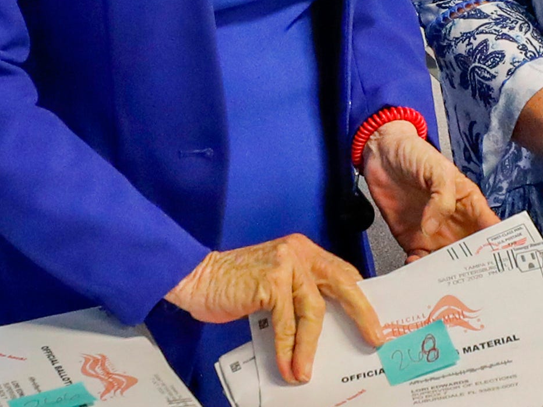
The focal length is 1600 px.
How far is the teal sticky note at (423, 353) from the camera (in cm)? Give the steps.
Endpoints: (383, 369), (451, 340)
Physical size ~ 5.7 cm
Size in pixels = sqrt((451 - 383)**2 + (369 - 340)**2) = 74 px
Distance = focal length * physical size / size in pixels = 1600 * 5.7 / 74 = 123.2 cm
